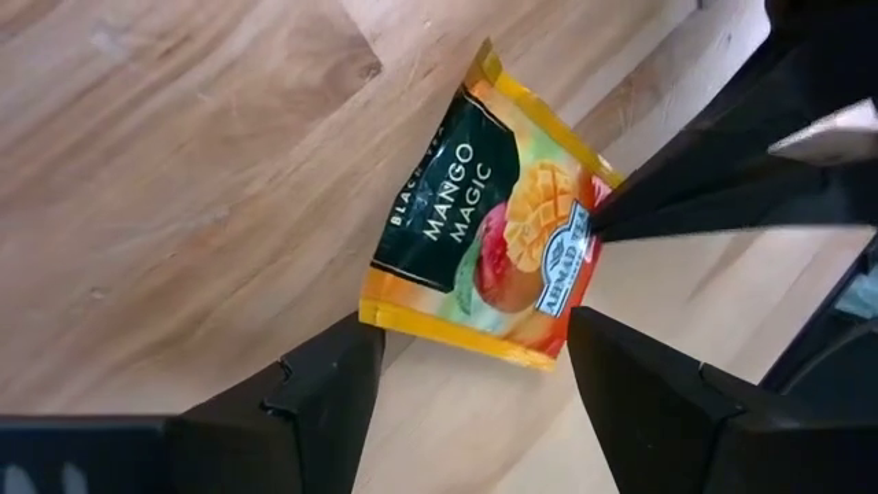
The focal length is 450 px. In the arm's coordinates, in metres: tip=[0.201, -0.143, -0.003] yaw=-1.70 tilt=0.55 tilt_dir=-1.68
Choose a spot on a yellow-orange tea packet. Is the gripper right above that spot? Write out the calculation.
Yellow-orange tea packet: at (479, 218)
Where the gripper would land: (477, 323)
Offset right in the image ≈ 0.001 m
Offset up in the image ≈ 0.027 m
Image right, in the arm's axes = (cos(yaw), sin(yaw)) = (cos(-1.70), sin(-1.70)) = (-0.129, -0.992)
Image up, in the arm's axes = (-sin(yaw), cos(yaw)) = (0.992, -0.129)
Move = offset right × image right + offset up × image up = 0.001 × (-0.129, -0.992) + 0.027 × (0.992, -0.129) = (0.027, -0.004) m
Goal = tip + move = (0.201, -0.143) + (0.027, -0.004) = (0.228, -0.147) m
Length of the move = √(0.027² + (-0.004)²) = 0.027 m
Lined up (within 0.02 m)? 0.027 ≥ 0.02, so no
